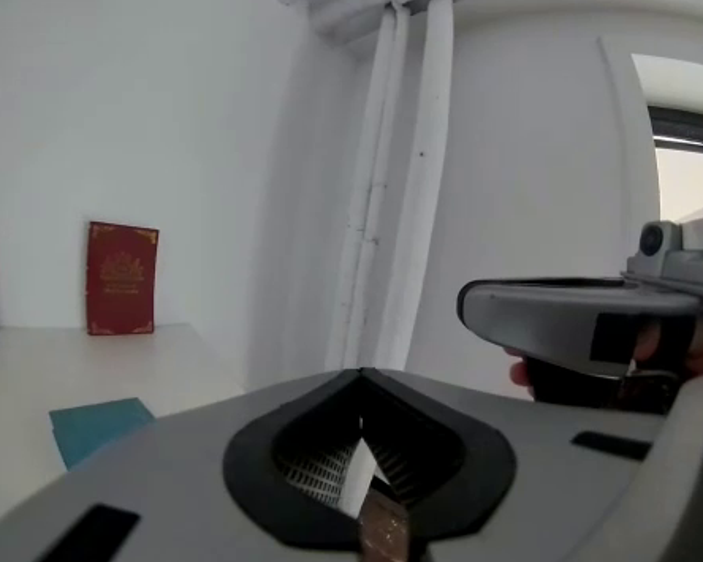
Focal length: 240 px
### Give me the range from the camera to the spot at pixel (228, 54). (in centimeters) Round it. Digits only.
51

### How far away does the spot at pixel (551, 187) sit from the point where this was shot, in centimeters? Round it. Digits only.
53

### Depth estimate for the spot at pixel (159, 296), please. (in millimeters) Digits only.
562

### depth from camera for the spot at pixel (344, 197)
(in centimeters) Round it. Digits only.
99

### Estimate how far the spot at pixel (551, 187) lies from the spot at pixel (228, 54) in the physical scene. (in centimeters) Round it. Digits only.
108

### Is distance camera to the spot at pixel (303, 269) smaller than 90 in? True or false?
true

